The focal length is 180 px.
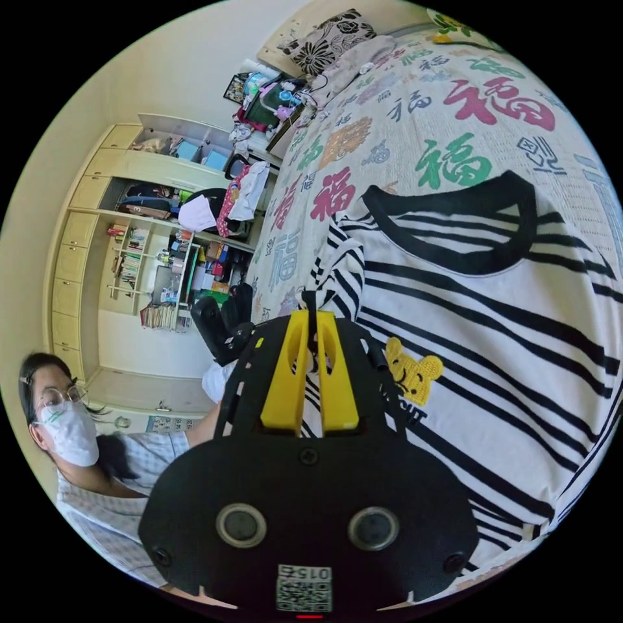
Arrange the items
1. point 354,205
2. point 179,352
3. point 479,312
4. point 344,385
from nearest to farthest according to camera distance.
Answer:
point 344,385 → point 479,312 → point 354,205 → point 179,352

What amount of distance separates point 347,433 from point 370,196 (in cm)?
30.8

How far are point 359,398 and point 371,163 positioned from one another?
0.386 metres

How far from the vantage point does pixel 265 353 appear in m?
0.086

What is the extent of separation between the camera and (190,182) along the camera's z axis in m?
1.470

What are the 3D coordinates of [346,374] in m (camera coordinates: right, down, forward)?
(0.014, 0.024, 0.077)

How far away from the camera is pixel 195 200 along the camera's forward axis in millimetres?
1200

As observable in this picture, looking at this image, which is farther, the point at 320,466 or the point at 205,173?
the point at 205,173

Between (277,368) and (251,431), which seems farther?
(277,368)

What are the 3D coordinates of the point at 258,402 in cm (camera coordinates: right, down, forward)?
(-2.1, 3.3, 6.5)

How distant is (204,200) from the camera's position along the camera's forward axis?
4.016 feet

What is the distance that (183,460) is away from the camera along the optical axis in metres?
0.039

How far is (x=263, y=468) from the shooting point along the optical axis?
41 millimetres

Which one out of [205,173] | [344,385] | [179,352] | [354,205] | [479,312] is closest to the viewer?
[344,385]

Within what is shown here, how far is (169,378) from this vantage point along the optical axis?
7.311 feet

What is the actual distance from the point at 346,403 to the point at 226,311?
0.711 meters

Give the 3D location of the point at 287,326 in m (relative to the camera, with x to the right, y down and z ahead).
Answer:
(-0.015, 0.005, 0.103)

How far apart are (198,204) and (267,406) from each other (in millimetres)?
1797

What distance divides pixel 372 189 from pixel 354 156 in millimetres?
154

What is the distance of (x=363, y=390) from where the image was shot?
7.0 centimetres

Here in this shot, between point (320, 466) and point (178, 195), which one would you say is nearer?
point (320, 466)

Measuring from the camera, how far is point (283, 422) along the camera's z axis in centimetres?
6.0

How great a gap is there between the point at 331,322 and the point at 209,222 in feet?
5.323
